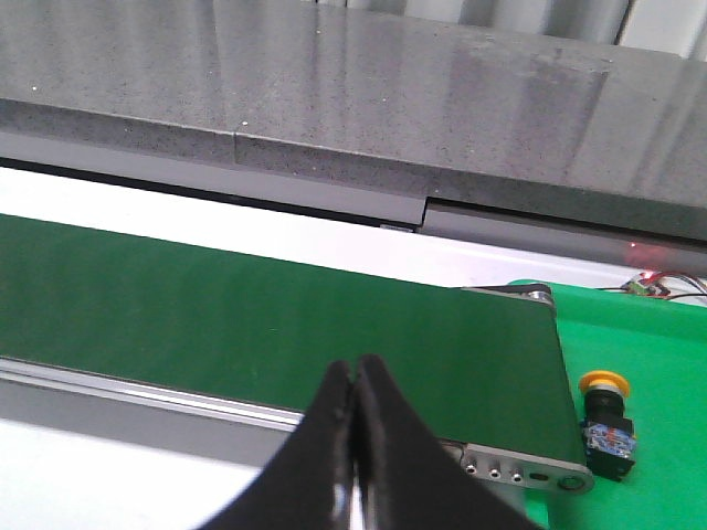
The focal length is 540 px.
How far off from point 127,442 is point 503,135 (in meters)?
0.517

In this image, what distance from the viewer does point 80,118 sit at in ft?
1.992

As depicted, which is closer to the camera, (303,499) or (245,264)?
(303,499)

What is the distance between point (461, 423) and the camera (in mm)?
351

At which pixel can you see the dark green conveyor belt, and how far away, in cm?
(275, 320), 40.9 cm

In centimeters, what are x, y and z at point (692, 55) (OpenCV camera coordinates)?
(65.0, -37.4, 104.2)

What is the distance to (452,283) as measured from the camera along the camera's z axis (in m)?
0.576

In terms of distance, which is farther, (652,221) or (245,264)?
(652,221)

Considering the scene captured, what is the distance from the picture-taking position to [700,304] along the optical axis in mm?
579

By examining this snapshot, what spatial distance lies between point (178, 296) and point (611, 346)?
393mm

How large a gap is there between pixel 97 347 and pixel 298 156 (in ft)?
0.992

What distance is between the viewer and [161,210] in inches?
24.71

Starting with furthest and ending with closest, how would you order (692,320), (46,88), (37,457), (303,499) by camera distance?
(46,88)
(692,320)
(37,457)
(303,499)

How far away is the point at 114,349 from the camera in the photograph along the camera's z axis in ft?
1.224

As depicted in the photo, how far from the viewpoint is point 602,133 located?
0.694m

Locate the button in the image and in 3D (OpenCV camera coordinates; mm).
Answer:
(605, 414), at (193, 123, 414)

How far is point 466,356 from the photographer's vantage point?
399mm

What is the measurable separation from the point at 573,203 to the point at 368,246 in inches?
8.81

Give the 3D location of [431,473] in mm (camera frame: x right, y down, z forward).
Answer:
(11, 29, 71)
